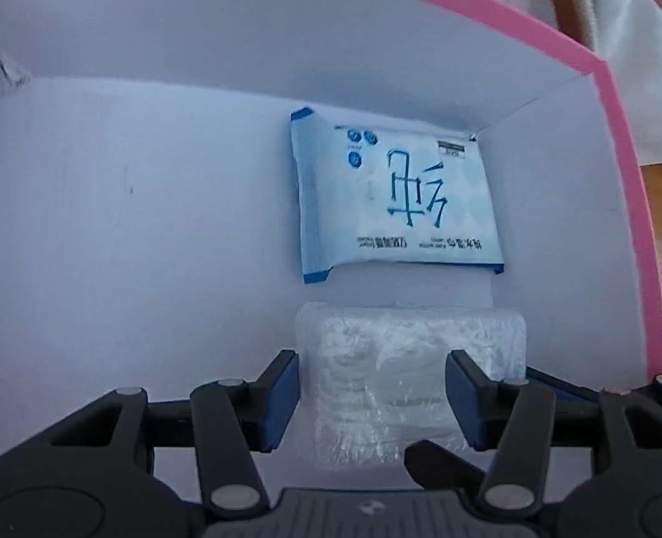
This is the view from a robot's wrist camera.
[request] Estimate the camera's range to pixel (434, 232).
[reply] 9.2 in.
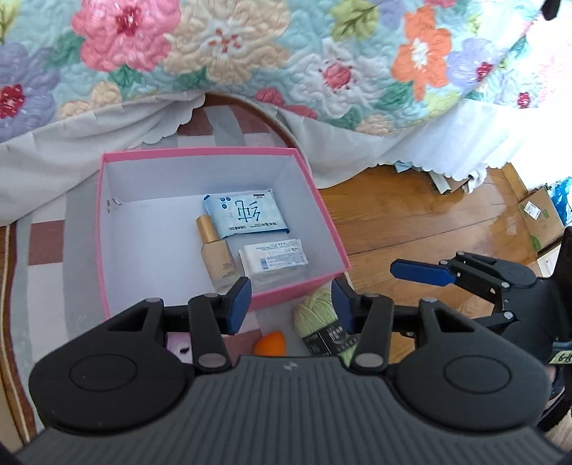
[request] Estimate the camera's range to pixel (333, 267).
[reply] 14.0 in.
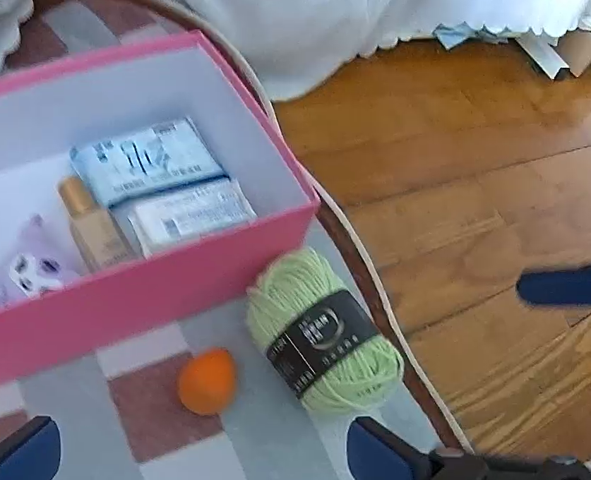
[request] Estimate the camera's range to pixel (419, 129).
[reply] 24.4 in.
